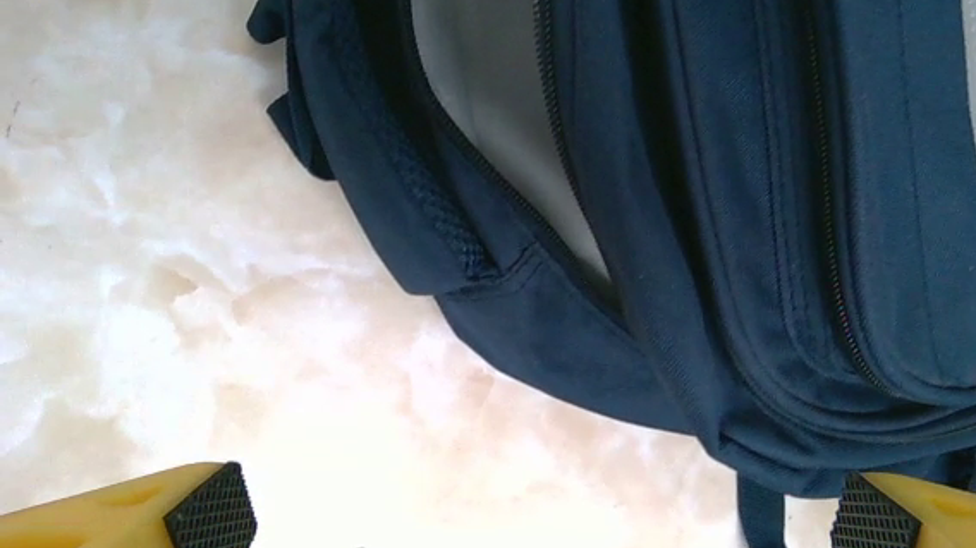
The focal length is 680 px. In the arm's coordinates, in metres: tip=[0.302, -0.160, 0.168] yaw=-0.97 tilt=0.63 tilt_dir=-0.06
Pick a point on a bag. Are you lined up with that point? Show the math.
Bag: at (722, 131)
Where the gripper would land if lowered straight down: (363, 368)
Gap right in the image: about 0.071 m
Gap up in the image: about 0.069 m
Image right, in the arm's axes = (cos(yaw), sin(yaw)) = (cos(-0.97), sin(-0.97)) = (0.565, -0.825)
Image up, in the arm's axes = (-sin(yaw), cos(yaw)) = (0.825, 0.565)
Move = gap right * image right + gap up * image up = 0.071 * (0.565, -0.825) + 0.069 * (0.825, 0.565) = (0.097, -0.020) m
Goal = tip + move = (0.302, -0.160) + (0.097, -0.020) = (0.399, -0.180) m
Distance to move = sqrt(0.097^2 + (-0.020)^2) = 0.099 m
Lined up (within 0.02 m)? 0.099 >= 0.02, so no
